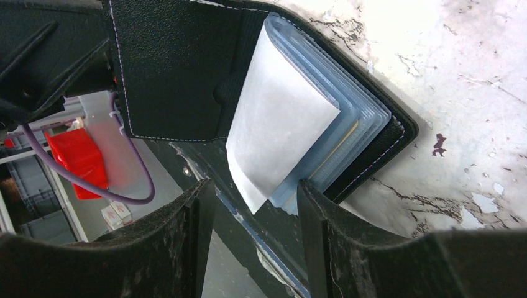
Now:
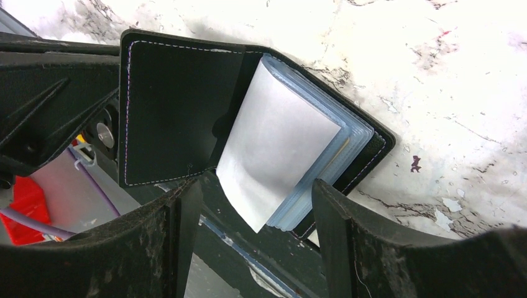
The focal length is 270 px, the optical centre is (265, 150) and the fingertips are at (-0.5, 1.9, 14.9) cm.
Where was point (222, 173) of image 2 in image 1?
[229, 147]
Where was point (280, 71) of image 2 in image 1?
[284, 36]
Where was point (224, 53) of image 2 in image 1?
[216, 7]
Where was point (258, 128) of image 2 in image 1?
[255, 101]
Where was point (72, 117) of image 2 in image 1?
[67, 65]
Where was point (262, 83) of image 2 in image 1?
[262, 50]
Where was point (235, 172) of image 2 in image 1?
[237, 147]
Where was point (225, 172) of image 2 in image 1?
[231, 145]
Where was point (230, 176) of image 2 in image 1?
[234, 151]
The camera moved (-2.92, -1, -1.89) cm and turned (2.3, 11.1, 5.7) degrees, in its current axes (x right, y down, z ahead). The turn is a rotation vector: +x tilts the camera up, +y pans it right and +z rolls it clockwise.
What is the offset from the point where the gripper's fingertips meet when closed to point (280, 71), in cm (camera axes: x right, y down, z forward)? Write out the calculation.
Match in image 1: (284, 36)
Lens distortion: small
Corrected for the turn = (284, 36) rotated by (-2.3, -11.1, -5.7) degrees = (221, 49)
Parallax in x = 221 - 280 = -59 px
Pixels from centre = 221 - 265 = -44 px
Depth = (focal length × move right - pixels from centre × move ahead) / parallax = (270 × (-2.92) - (-44) × (-1.89)) / (-59) = (-788.4 - 83.16) / (-59) = -871.56 / (-59) = 14.8 cm
Right of the camera = (x - centre x) × depth / focal length = (280 - 265) × 14.8 / 270 = 0.8 cm
Down from the camera = (y - centre y) × depth / focal length = (71 - 150) × 14.8 / 270 = -4.3 cm
From the fingertips = (right, down, depth) - fingertips = (0.8, -4.3, 14.8) - (-0.5, 1.9, 14.9) = (1.3, -6.2, -0.1) cm
Between the fingers? no
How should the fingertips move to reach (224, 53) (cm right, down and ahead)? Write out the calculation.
Match in image 1: (216, 7)
Lens distortion: small
Corrected for the turn = (216, 7) rotated by (-2.3, -11.1, -5.7) degrees = (147, 21)
Parallax in x = 147 - 224 = -77 px
Pixels from centre = 147 - 265 = -118 px
Depth = (focal length × move right - pixels from centre × move ahead) / parallax = (270 × (-2.92) - (-118) × (-1.89)) / (-77) = (-788.4 - 223.02) / (-77) = -1011.42 / (-77) = 13.1 cm
Right of the camera = (x - centre x) × depth / focal length = (224 - 265) × 13.1 / 270 = -2.0 cm
Down from the camera = (y - centre y) × depth / focal length = (53 - 150) × 13.1 / 270 = -4.7 cm
From the fingertips = (right, down, depth) - fingertips = (-2.0, -4.7, 13.1) - (-0.5, 1.9, 14.9) = (-1.5, -6.6, -1.8) cm
Between the fingers? no
